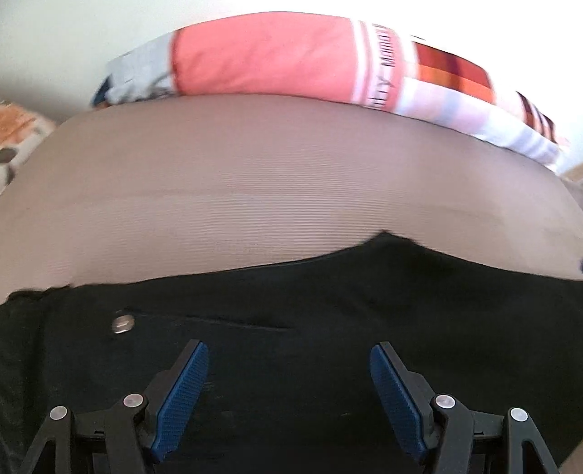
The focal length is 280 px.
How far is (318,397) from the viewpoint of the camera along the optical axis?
0.136 meters

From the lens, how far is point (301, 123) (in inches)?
14.39

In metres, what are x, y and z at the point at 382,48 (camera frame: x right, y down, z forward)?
(0.146, -0.310, 0.360)

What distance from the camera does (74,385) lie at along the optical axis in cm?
11.9

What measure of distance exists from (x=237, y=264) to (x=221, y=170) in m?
0.120

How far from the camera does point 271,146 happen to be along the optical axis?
1.030 feet

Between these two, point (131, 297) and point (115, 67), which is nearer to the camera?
point (131, 297)

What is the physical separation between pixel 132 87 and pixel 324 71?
0.332 m

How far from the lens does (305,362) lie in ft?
0.490

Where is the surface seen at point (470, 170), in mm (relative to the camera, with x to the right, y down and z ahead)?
(275, -110, 360)

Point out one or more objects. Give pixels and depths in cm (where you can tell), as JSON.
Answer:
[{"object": "metal button", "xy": [124, 325], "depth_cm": 14.8}, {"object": "beige mesh mat", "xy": [242, 190]}]

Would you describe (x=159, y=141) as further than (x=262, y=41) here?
No

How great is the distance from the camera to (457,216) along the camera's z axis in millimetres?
276

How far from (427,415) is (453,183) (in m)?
0.340

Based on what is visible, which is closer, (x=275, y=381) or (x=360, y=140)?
(x=275, y=381)

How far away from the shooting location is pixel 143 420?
0.059m

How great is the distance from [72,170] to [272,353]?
0.333 meters

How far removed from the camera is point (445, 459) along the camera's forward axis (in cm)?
4.3
